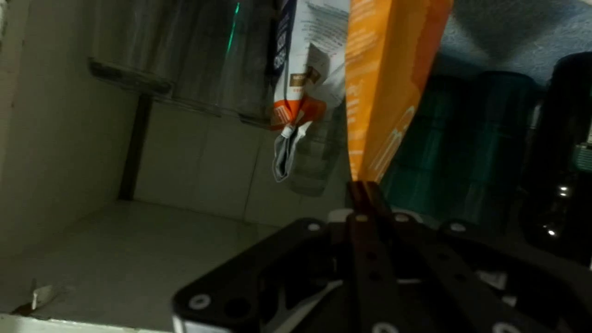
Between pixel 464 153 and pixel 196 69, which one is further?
pixel 464 153

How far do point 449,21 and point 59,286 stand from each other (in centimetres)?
39.4

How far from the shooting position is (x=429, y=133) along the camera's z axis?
1.600ft

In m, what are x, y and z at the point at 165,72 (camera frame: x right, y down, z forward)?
(-0.117, -0.084, 0.300)

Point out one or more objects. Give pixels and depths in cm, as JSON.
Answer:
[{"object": "white packet", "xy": [318, 51], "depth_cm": 25.8}]

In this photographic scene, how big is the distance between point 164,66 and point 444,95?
1.202ft

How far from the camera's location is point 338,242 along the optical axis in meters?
0.122

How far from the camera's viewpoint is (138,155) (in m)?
0.492

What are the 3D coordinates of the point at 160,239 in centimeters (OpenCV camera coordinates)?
(-15.2, 8.0, 37.7)

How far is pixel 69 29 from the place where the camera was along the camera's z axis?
26.8cm

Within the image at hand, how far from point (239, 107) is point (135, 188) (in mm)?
267

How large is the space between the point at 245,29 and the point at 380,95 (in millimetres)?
209

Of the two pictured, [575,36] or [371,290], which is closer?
[371,290]

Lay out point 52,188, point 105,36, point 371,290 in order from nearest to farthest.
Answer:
point 371,290 < point 105,36 < point 52,188

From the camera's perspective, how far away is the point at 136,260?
0.317m

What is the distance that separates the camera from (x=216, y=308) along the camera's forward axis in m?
0.084

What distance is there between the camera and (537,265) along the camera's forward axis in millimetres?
99

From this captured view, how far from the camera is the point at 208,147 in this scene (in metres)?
0.508
